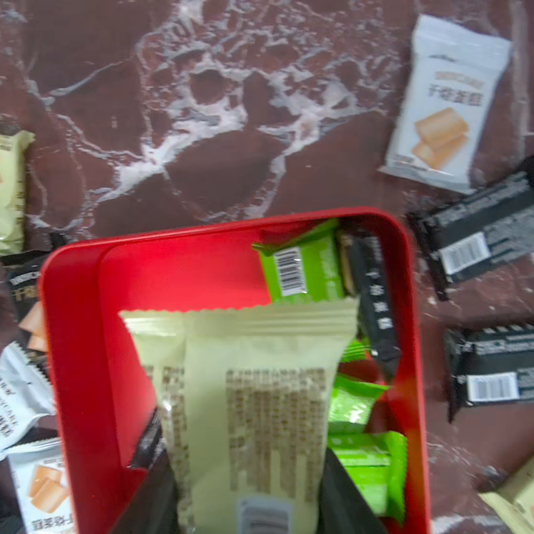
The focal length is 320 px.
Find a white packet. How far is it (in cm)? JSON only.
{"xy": [459, 60], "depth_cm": 18.4}
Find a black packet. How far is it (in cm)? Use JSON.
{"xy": [498, 224], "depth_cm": 18.7}
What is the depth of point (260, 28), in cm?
20.1
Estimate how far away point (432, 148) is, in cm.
18.5
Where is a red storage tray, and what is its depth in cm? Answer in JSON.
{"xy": [193, 268], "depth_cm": 21.3}
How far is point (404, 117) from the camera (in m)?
0.187
